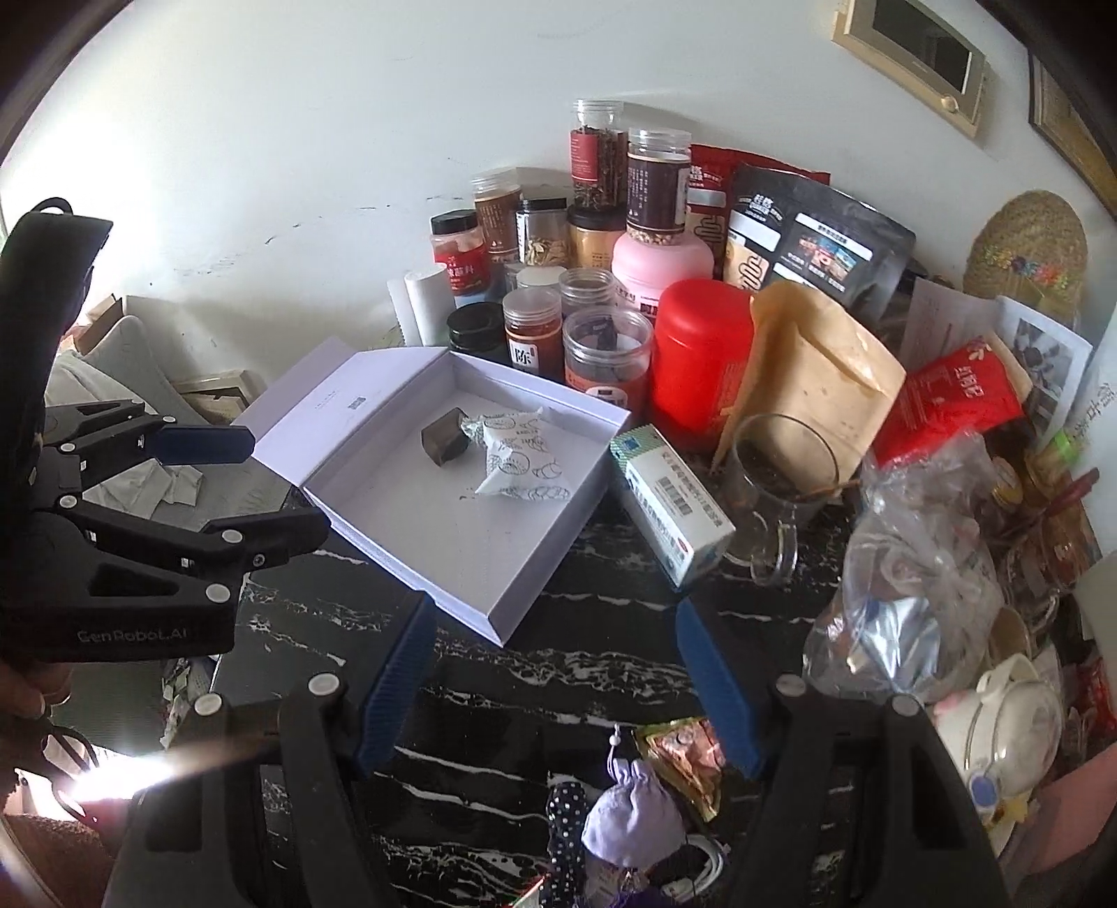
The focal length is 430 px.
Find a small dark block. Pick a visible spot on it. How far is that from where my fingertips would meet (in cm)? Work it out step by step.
Where the fingertips would meet: at (558, 600), depth ≈ 12.9 cm
Small dark block: at (445, 434), depth ≈ 39.8 cm
Forward = object depth − fingertip depth = 39.8 − 12.9 = 26.9 cm
Right of the fingertips ≈ -10.5 cm
Down from the fingertips ≈ -8.2 cm
Total distance = √(forward² + right² + down²) = √(26.9² + (-10.5)² + (-8.2)²) = 30.0 cm
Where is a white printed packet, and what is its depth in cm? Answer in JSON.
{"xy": [519, 462], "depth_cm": 36.5}
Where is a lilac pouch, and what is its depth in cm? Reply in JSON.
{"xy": [632, 814], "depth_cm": 20.1}
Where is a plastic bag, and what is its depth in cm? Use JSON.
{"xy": [915, 580], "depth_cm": 18.9}
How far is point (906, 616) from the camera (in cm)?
18.4
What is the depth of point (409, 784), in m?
0.246
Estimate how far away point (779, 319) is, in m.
0.291
